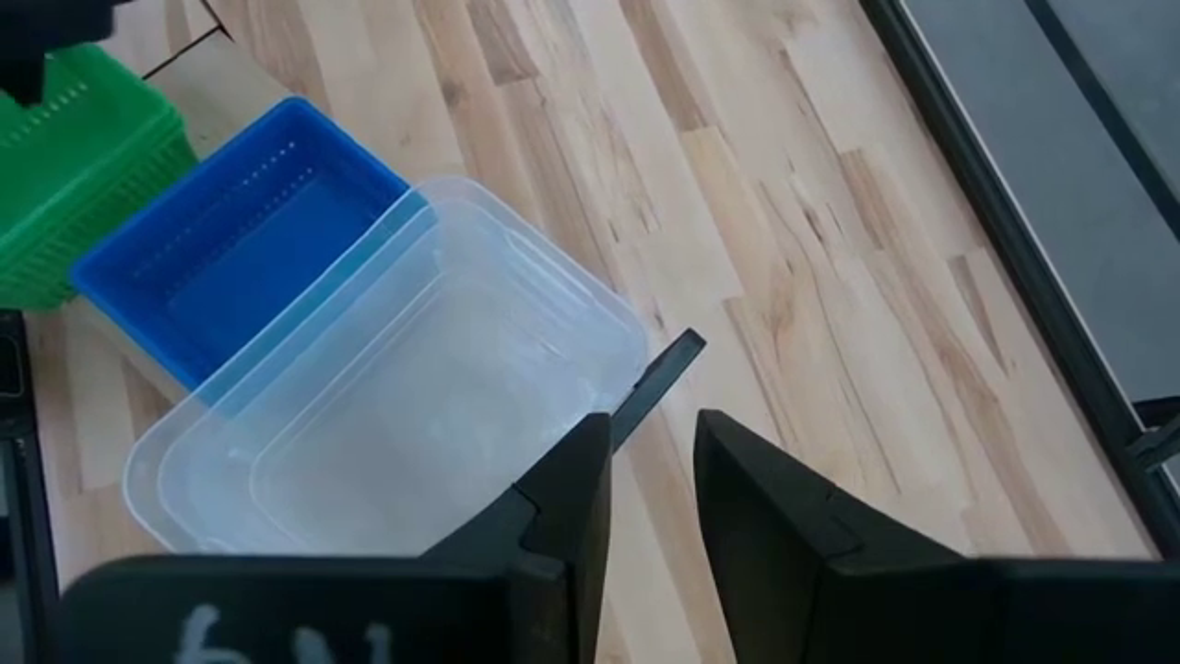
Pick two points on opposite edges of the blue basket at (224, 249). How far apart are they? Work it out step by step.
Actual size: about 15.3 cm
Edges: (129, 333), (343, 135)
Size in the image = sqrt((343 - 129)^2 + (333 - 135)^2) = 292 px
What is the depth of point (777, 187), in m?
0.504
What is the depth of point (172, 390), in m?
0.368
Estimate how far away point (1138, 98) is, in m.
1.773
